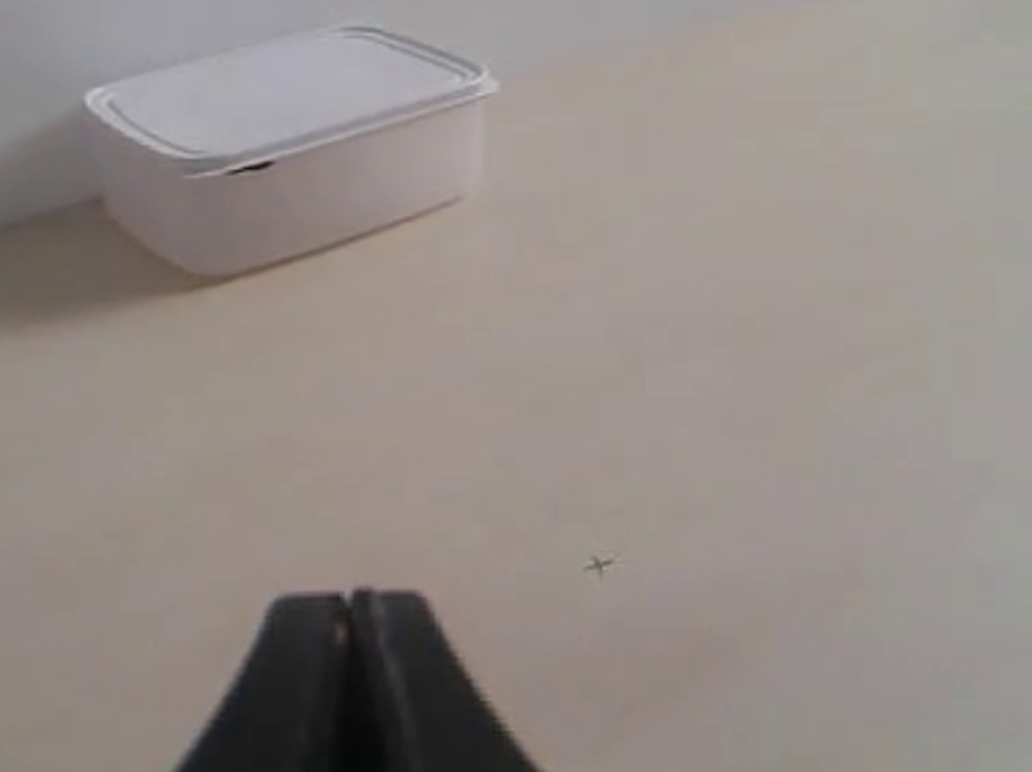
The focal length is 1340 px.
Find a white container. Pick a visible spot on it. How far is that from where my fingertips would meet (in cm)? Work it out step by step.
Where the fingertips would meet: at (353, 692), depth ~ 12.0 cm
White container: at (264, 154), depth ~ 60.0 cm
Ahead = object depth - fingertip depth = 60.0 - 12.0 = 48.0 cm
Right of the fingertips ~ -3.3 cm
Down from the fingertips ~ -11.2 cm
Straight-line distance = sqrt(ahead**2 + right**2 + down**2) = sqrt(48.0**2 + (-3.3)**2 + (-11.2)**2) = 49.4 cm
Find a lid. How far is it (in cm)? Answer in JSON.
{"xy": [288, 94], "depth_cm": 65.3}
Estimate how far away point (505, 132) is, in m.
0.761
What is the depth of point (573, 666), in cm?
39.5
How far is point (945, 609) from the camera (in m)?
0.406
